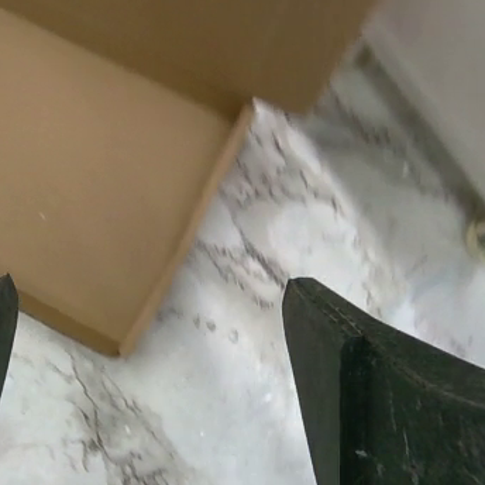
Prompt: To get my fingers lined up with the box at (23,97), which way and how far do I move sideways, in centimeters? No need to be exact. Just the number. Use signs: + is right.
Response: -7

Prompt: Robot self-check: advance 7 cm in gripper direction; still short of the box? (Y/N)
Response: Y

